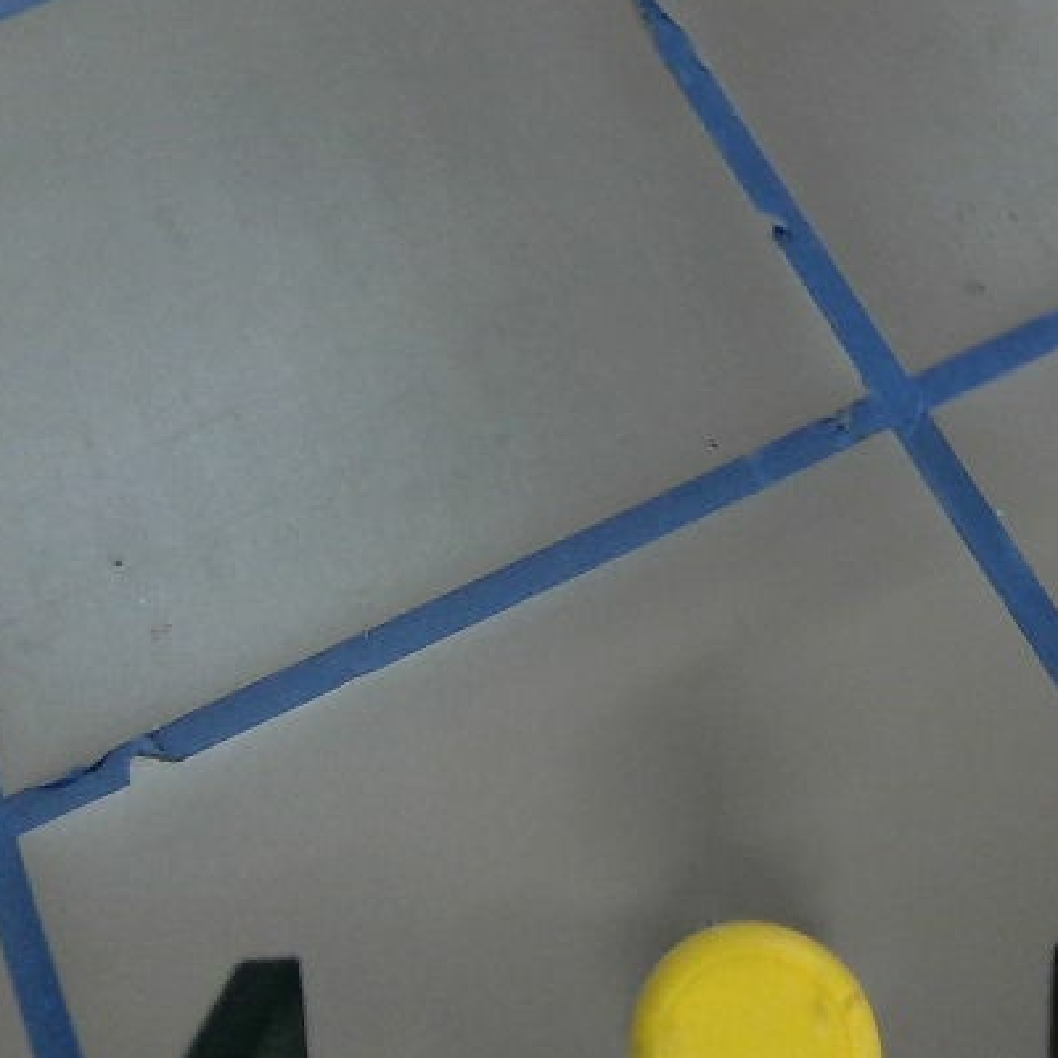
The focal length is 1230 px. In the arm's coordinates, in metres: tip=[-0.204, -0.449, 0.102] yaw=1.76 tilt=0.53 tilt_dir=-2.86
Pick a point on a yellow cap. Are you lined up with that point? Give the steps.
Yellow cap: at (752, 1022)
Where the gripper would land: (670, 1000)
Offset right in the picture ≈ 0.013 m
Offset up in the picture ≈ -0.003 m
Picture right, in the arm's axes = (cos(yaw), sin(yaw)) = (cos(1.76), sin(1.76)) = (-0.188, 0.982)
Picture up, in the arm's axes = (-sin(yaw), cos(yaw)) = (-0.982, -0.188)
Move = offset right * picture right + offset up * picture up = 0.013 * (-0.188, 0.982) + (-0.003) * (-0.982, -0.188) = (0.001, 0.013) m
Goal = tip + move = (-0.204, -0.449) + (0.001, 0.013) = (-0.203, -0.436) m
Length of the move = sqrt(0.001^2 + 0.013^2) = 0.013 m
Lined up (within 0.02 m)? 0.013 < 0.02, so yes
